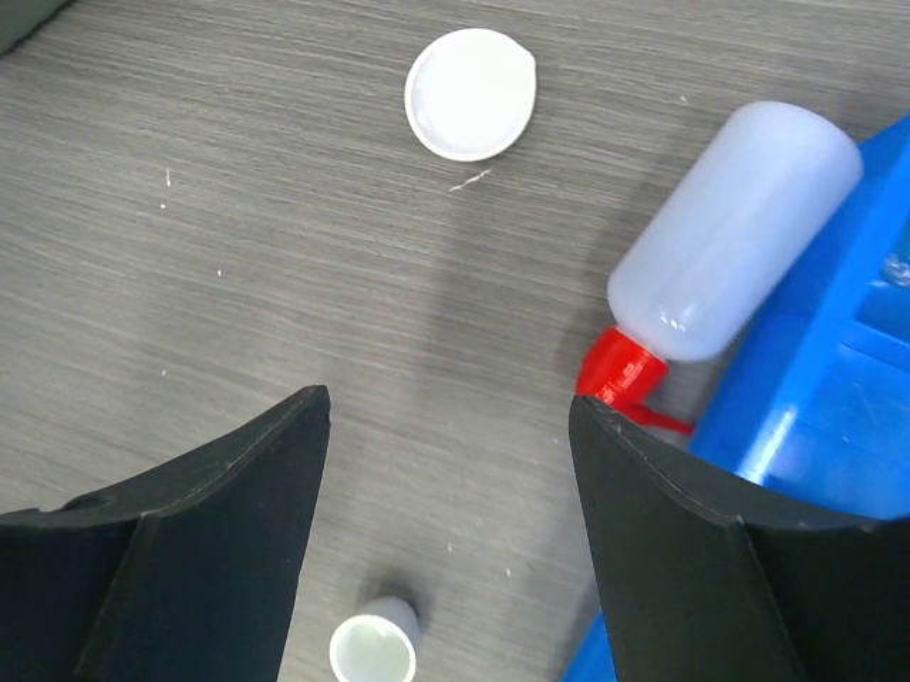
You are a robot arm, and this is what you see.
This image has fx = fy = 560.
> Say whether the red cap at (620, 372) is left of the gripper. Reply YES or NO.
NO
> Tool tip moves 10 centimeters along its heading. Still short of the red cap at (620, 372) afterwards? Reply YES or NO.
NO
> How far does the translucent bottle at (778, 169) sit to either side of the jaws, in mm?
right by 131
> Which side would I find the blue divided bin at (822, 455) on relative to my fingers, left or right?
right
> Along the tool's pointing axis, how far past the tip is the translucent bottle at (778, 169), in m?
0.112
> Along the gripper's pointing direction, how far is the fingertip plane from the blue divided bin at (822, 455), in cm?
4.8
